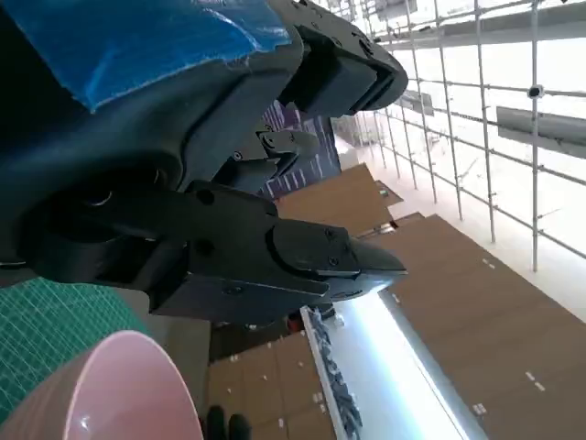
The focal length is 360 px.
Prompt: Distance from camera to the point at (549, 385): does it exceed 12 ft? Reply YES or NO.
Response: NO

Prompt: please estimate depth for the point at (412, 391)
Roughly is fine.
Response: 7 ft

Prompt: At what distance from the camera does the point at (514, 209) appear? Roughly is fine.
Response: 10 ft

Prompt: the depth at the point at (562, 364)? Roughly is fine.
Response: 5 ft

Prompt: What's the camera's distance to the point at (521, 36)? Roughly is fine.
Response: 8 ft

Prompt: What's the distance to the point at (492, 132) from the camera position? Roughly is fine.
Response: 10 ft

